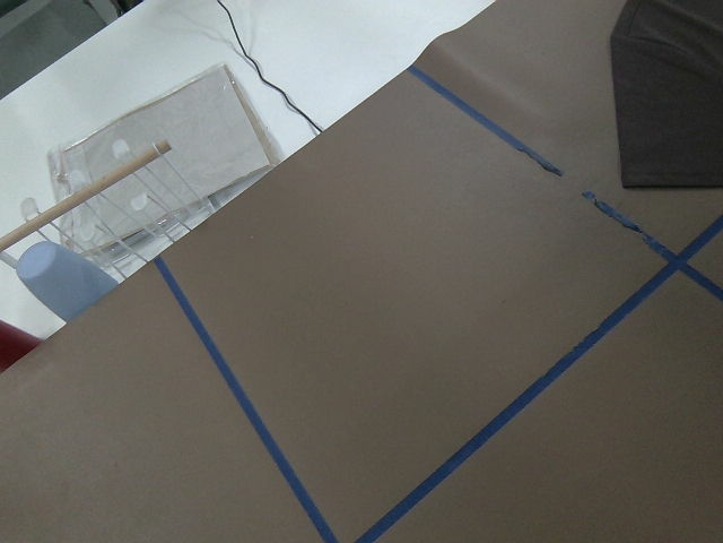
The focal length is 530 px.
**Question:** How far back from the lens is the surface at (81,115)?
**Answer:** Approximately 96.1 centimeters

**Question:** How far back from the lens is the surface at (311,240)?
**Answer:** Approximately 60.1 centimeters

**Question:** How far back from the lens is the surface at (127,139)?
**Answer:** Approximately 89.7 centimeters

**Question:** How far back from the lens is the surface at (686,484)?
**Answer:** Approximately 41.6 centimeters

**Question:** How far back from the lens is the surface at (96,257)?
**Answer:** Approximately 74.8 centimeters

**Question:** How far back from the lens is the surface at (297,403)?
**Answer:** Approximately 51.8 centimeters

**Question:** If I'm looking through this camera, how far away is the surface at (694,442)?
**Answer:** Approximately 42.7 centimeters

